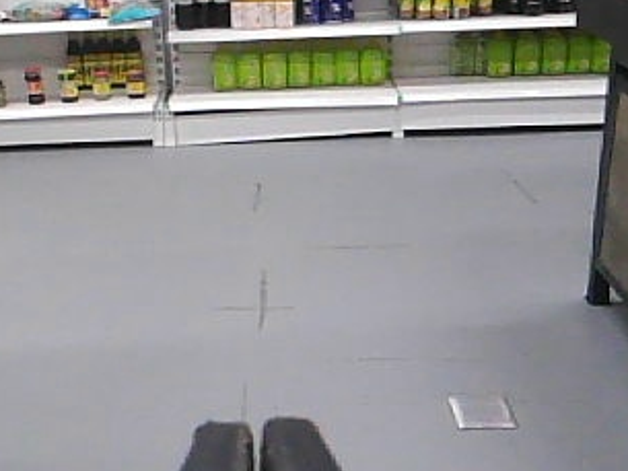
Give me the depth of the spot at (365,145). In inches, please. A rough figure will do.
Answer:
154 inches.
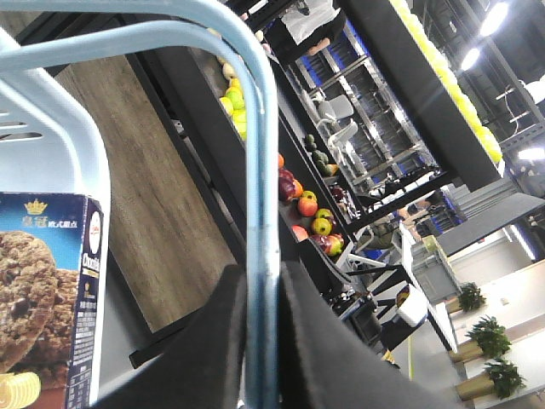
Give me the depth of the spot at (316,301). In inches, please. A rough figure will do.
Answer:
4 inches.
